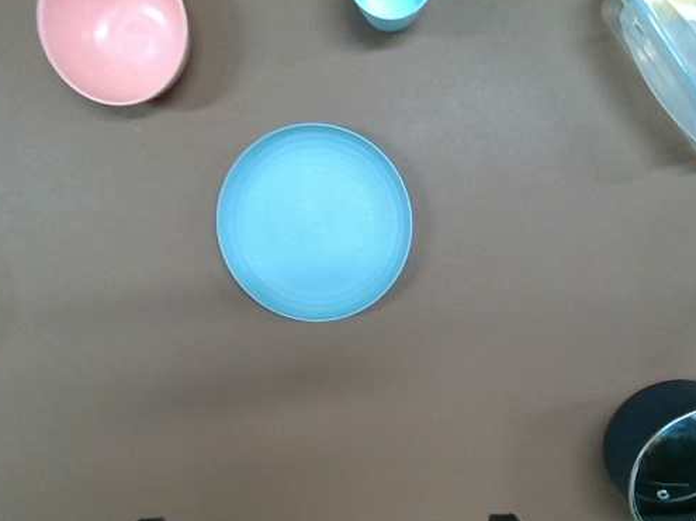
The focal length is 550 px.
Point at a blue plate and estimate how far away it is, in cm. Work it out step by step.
Position in the image: (314, 218)
Opposite edges: (314, 124), (314, 320)
Span in pixels = 320 − 124 = 196 px
Physical span ≈ 20.1 cm
Distance from the camera = focal length × physical span / span in pixels = 550 × 20.1 / 196 = 56.4 cm
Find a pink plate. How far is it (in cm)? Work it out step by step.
Position in the image: (114, 41)
Opposite edges: (42, 45), (187, 45)
Span in pixels = 187 − 42 = 145 px
Physical span ≈ 13.3 cm
Distance from the camera = focal length × physical span / span in pixels = 550 × 13.3 / 145 = 50.4 cm
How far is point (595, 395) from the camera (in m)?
0.605
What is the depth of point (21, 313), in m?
0.612
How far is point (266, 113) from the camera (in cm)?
55.1
